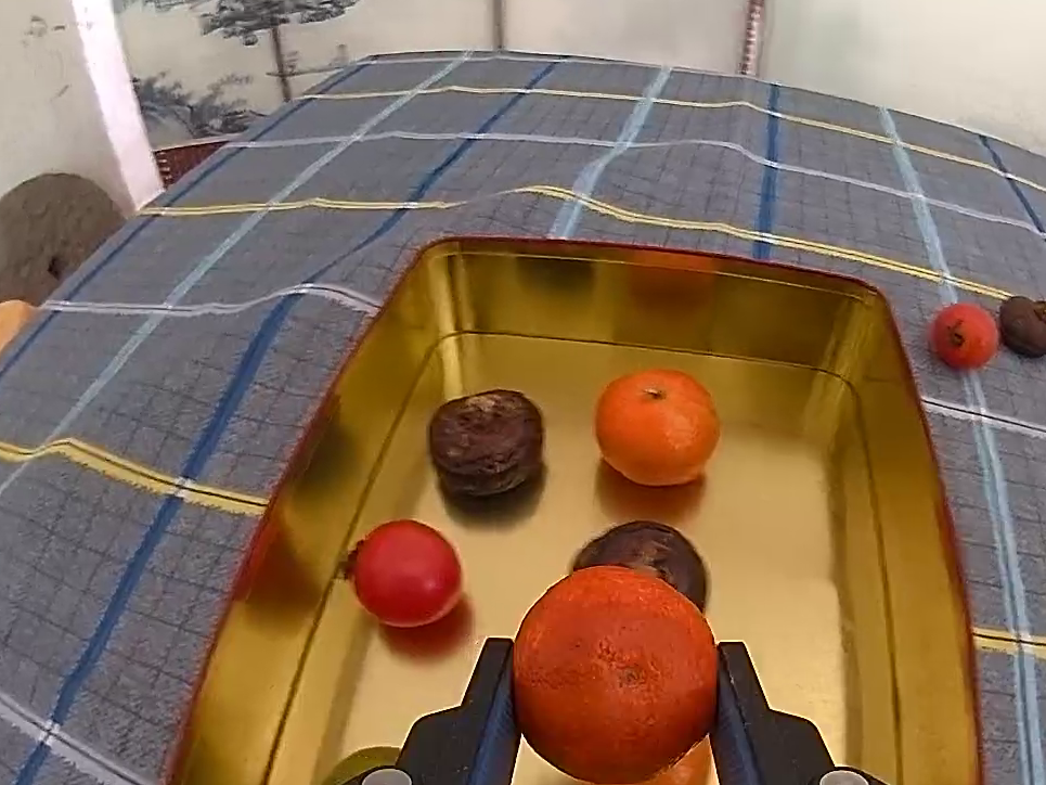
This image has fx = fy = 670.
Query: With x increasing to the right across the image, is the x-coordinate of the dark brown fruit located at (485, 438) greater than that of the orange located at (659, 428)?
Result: No.
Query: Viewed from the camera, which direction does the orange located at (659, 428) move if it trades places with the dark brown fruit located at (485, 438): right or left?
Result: Left.
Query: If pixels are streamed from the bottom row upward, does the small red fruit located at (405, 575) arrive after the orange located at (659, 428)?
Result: No.
